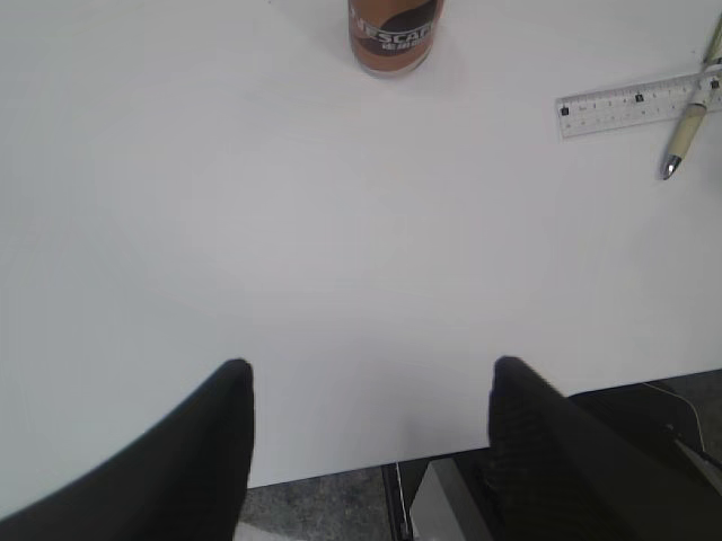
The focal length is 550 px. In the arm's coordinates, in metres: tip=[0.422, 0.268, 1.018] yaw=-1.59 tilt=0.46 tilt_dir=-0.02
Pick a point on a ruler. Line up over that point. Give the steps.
Ruler: at (632, 106)
Where the gripper would land: (365, 332)
Error right in the image ≈ 0.183 m
Error up in the image ≈ 0.159 m
Image right, in the arm's axes = (cos(yaw), sin(yaw)) = (cos(-1.59), sin(-1.59)) = (-0.019, -1.000)
Image up, in the arm's axes = (-sin(yaw), cos(yaw)) = (1.000, -0.019)
Move = error right · image right + error up · image up = 0.183 · (-0.019, -1.000) + 0.159 · (1.000, -0.019) = (0.156, -0.186) m
New position = tip + move = (0.422, 0.268) + (0.156, -0.186) = (0.578, 0.082) m
Length of the move = √(0.156² + (-0.186)²) = 0.243 m
Lined up to begin with (within 0.02 m)? 0.243 ≥ 0.02, so no
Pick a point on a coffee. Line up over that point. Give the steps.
Coffee: at (392, 34)
Where the gripper would land: (365, 332)
Error right in the image ≈ 0.013 m
Error up in the image ≈ 0.177 m
Image right, in the arm's axes = (cos(yaw), sin(yaw)) = (cos(-1.59), sin(-1.59)) = (-0.019, -1.000)
Image up, in the arm's axes = (-sin(yaw), cos(yaw)) = (1.000, -0.019)
Move = error right · image right + error up · image up = 0.013 · (-0.019, -1.000) + 0.177 · (1.000, -0.019) = (0.177, -0.016) m
New position = tip + move = (0.422, 0.268) + (0.177, -0.016) = (0.599, 0.252) m
Length of the move = √(0.177² + (-0.016)²) = 0.178 m
Lined up to begin with (within 0.02 m)? 0.178 ≥ 0.02, so no
